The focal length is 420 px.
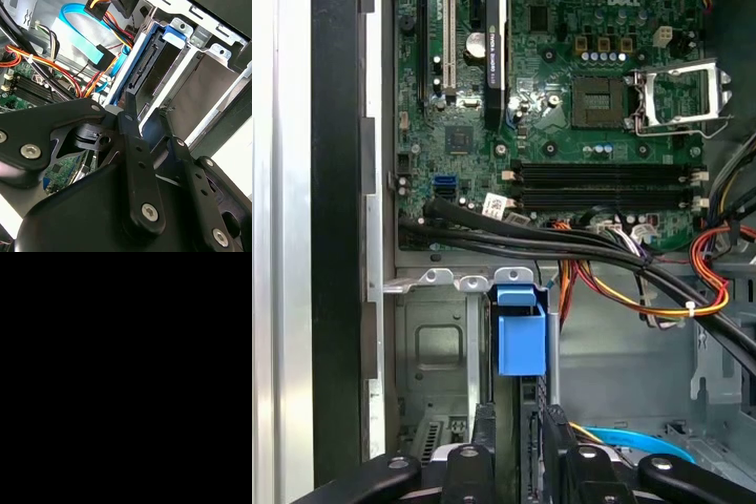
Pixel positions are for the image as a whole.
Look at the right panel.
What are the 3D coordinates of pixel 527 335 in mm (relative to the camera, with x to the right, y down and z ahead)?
(10, 37, 184)

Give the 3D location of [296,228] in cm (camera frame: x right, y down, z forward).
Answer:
(-16.7, -1.9, 33.0)

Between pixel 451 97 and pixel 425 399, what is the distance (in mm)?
240

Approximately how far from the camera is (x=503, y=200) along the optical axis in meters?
0.255

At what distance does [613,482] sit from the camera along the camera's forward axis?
0.093 m

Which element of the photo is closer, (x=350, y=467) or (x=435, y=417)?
(x=350, y=467)

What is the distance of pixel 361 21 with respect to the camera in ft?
0.553

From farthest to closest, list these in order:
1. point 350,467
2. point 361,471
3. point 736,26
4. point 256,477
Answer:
point 256,477
point 736,26
point 350,467
point 361,471

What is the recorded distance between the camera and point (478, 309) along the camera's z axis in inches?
7.33

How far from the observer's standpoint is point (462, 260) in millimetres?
329

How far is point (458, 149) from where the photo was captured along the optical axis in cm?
32.2

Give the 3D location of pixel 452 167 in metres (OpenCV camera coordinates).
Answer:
(-0.039, -0.065, 0.322)

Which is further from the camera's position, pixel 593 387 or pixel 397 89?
pixel 593 387

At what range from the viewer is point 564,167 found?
325 mm

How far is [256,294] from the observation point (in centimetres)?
32.7

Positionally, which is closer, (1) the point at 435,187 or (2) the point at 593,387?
(1) the point at 435,187

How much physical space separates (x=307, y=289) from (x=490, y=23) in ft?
0.785

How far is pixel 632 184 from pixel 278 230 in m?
0.286

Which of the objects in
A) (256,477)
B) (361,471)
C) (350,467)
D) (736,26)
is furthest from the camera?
(256,477)

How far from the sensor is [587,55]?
329mm

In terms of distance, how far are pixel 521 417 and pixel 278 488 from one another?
0.262 m

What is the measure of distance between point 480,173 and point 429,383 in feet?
0.563

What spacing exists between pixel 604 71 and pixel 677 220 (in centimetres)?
13.2
